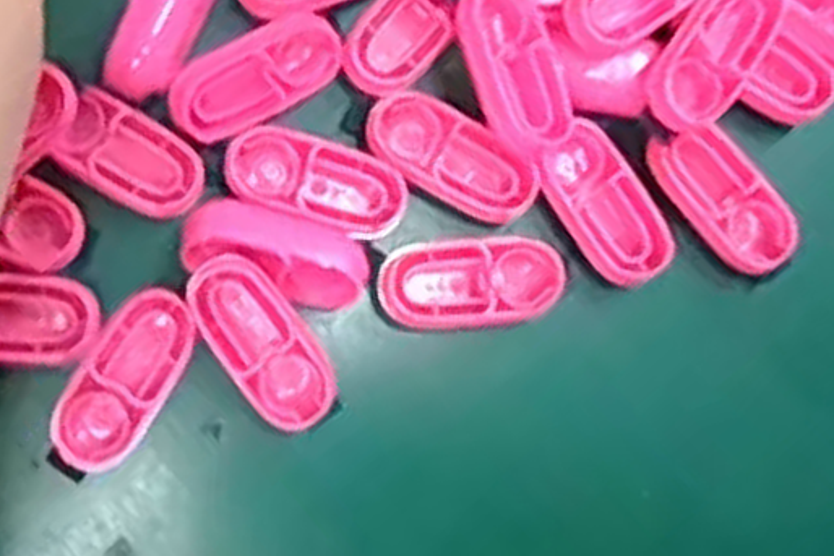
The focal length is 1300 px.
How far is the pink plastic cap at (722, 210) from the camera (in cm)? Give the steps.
Endpoints: (663, 134), (778, 270)
Real size ≈ 3.4 cm
Size in pixels = √((778 − 663)² + (270 − 134)²) = 178 px
Distance = focal length × real size / size in pixels = 1300 × 3.4 / 178 = 24.8 cm
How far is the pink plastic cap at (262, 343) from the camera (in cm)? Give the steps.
Endpoints: (205, 261), (319, 422)
Real size ≈ 3.6 cm
Size in pixels = √((319 − 205)² + (422 − 261)²) = 197 px
Distance = focal length × real size / size in pixels = 1300 × 3.6 / 197 = 23.8 cm
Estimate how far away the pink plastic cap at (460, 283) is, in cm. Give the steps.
Endpoints: (374, 289), (567, 277)
Real size ≈ 3.6 cm
Size in pixels = √((567 − 374)² + (289 − 277)²) = 193 px
Distance = focal length × real size / size in pixels = 1300 × 3.6 / 193 = 24.2 cm
